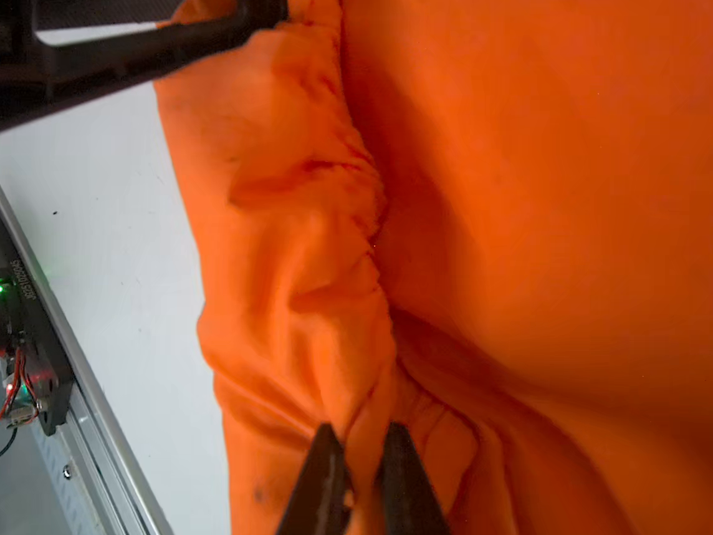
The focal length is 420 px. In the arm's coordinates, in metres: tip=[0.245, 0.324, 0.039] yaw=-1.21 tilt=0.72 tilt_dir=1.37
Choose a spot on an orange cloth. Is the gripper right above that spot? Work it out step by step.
Orange cloth: at (631, 45)
Where the gripper would land: (393, 409)
Error right in the image ≈ 0.046 m
Error up in the image ≈ 0.082 m
Image right, in the arm's axes = (cos(yaw), sin(yaw)) = (cos(-1.21), sin(-1.21)) = (0.353, -0.936)
Image up, in the arm's axes = (-sin(yaw), cos(yaw)) = (0.936, 0.353)
Move = error right · image right + error up · image up = 0.046 · (0.353, -0.936) + 0.082 · (0.936, 0.353) = (0.093, -0.014) m
New position = tip + move = (0.245, 0.324) + (0.093, -0.014) = (0.338, 0.310) m
Length of the move = √(0.093² + (-0.014)²) = 0.094 m
Lined up (within 0.02 m)? 0.094 ≥ 0.02, so no
